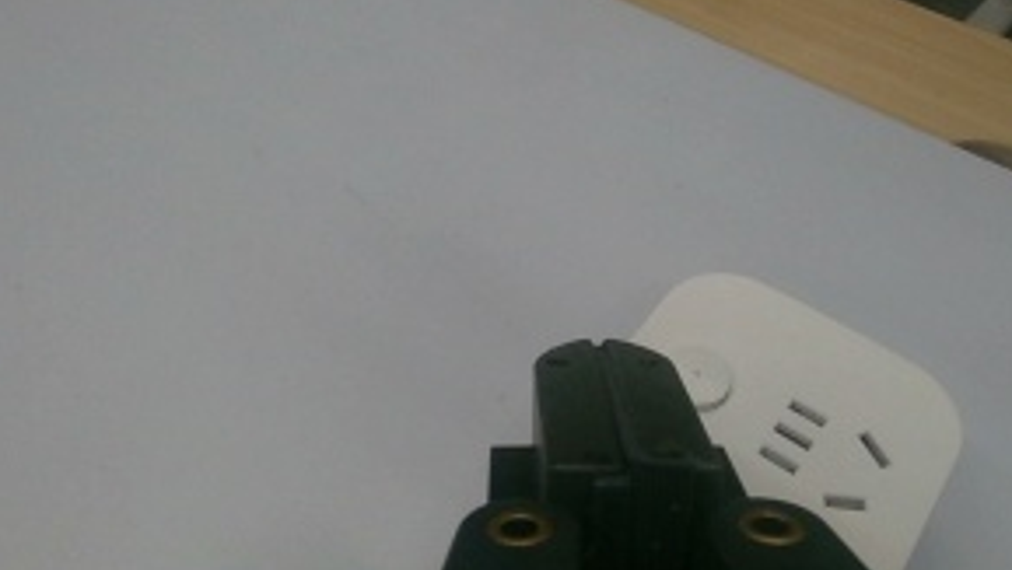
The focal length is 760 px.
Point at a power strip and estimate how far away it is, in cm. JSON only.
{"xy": [831, 417], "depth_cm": 15.2}
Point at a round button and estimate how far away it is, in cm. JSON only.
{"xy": [702, 368], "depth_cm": 15.7}
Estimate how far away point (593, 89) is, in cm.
25.3
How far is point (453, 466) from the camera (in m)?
0.181
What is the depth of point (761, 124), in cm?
24.3
